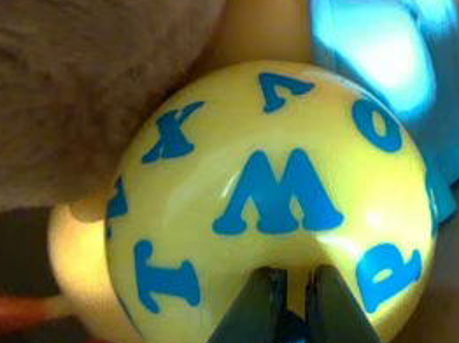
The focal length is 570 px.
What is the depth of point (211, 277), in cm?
9.3
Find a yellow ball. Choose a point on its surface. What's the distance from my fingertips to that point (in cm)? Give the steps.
Where the fingertips would meet: pixel (281, 297), depth ~ 9.5 cm
Yellow ball: pixel (272, 170), depth ~ 9.2 cm
Forward = object depth - fingertip depth = 9.2 - 9.5 = -0.3 cm
Right of the fingertips ~ -0.1 cm
Down from the fingertips ~ -2.2 cm
Total distance = sqrt(forward**2 + right**2 + down**2) = sqrt((-0.3)**2 + (-0.1)**2 + (-2.2)**2) = 2.2 cm
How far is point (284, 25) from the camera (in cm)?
12.2
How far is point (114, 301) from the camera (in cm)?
13.4
